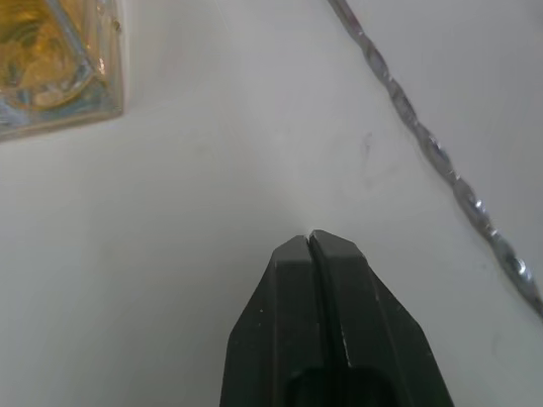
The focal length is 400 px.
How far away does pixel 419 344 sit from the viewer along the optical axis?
62 mm

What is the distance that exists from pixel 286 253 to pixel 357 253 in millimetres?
14

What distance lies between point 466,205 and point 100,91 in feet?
0.422

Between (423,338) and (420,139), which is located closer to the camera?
(423,338)

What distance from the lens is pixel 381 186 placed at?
0.128 metres

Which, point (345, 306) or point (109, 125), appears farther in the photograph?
point (109, 125)

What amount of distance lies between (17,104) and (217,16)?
8.7cm

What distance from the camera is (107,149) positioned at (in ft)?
0.473

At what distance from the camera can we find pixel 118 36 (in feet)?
0.545

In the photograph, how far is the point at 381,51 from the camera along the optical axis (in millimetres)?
154

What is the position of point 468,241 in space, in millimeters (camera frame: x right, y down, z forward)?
(59, 11, 118)

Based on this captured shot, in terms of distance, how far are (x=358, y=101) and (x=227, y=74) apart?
0.170ft

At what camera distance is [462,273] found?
114mm

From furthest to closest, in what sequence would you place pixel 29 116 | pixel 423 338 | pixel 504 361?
pixel 29 116
pixel 504 361
pixel 423 338

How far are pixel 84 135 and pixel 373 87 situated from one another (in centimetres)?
10.8

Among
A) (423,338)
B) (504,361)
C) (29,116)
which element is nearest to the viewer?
(423,338)

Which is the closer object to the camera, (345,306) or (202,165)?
(345,306)

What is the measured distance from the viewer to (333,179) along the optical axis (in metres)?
0.130

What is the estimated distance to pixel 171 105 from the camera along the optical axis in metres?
0.152

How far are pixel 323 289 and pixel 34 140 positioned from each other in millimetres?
130

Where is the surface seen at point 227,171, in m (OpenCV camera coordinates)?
(-0.015, -0.011, 0.135)

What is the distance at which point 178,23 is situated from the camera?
0.572 feet

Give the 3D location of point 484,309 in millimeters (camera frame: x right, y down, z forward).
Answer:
(59, 30, 109)
